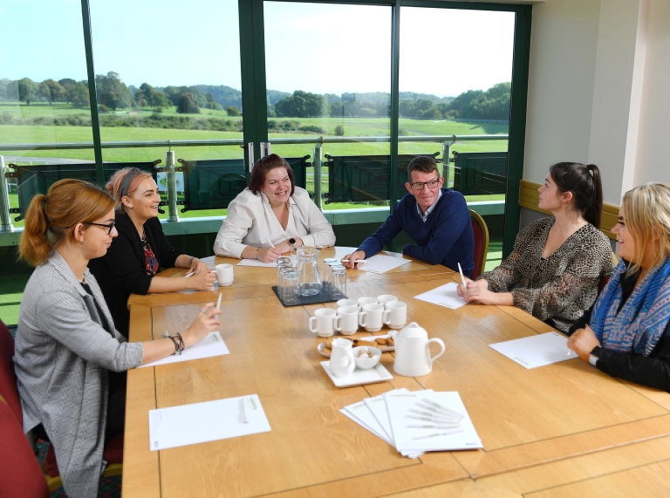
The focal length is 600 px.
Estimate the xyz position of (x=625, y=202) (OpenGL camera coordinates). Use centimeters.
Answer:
(90, 14, -185)

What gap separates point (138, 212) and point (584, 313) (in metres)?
2.00

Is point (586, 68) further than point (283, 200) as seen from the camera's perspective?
Yes

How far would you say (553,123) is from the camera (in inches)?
188

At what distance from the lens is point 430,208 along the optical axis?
10.7 feet

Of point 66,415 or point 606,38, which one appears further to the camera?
point 606,38

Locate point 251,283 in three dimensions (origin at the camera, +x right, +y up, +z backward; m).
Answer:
(-0.38, -0.15, -2.69)

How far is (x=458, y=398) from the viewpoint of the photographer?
61.2 inches

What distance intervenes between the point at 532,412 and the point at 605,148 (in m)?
3.09

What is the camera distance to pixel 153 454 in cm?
133

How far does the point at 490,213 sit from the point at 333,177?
147cm

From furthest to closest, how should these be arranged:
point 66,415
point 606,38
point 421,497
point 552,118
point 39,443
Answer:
point 552,118
point 606,38
point 39,443
point 66,415
point 421,497

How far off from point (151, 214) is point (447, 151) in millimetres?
2975

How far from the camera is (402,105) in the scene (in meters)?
4.77

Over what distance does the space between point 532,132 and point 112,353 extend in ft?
13.8

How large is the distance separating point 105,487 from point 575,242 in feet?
7.07

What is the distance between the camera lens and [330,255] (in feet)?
10.6

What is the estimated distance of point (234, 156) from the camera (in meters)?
4.54

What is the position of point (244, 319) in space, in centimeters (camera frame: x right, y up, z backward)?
(-33, -26, -220)

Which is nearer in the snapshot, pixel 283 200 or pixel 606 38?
pixel 283 200

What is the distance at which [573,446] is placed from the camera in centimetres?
135

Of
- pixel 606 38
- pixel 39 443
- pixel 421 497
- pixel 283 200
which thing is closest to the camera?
pixel 421 497

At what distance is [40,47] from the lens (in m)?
4.03
